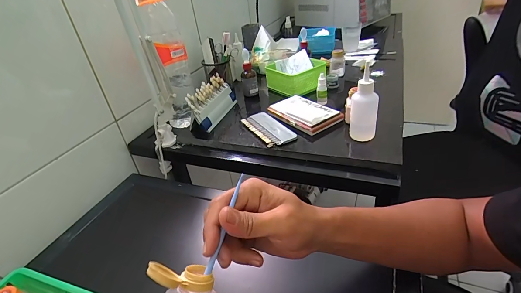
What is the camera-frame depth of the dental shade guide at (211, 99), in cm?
70.4
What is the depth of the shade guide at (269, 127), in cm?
63.2
